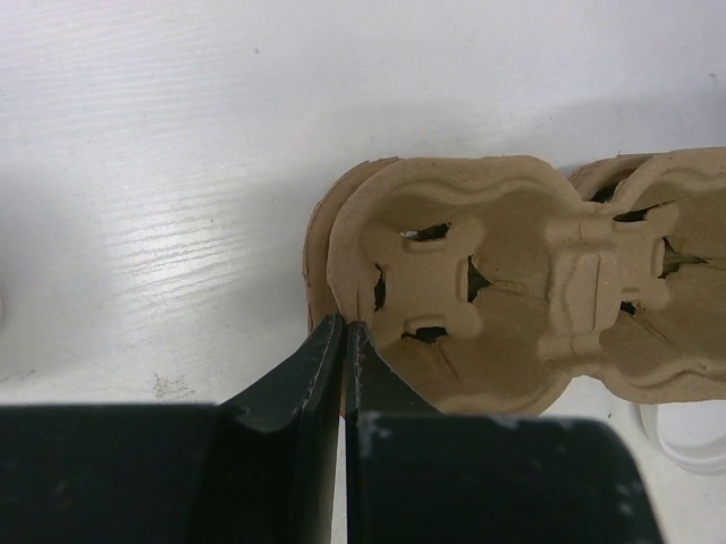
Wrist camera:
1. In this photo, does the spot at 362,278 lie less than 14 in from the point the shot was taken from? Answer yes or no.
yes
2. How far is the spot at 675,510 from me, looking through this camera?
around 28.5 cm
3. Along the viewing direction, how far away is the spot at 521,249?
around 18.7 cm
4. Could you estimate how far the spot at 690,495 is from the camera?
around 28.6 cm
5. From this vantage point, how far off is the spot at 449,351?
around 19.6 cm
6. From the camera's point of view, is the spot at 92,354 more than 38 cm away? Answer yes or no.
no
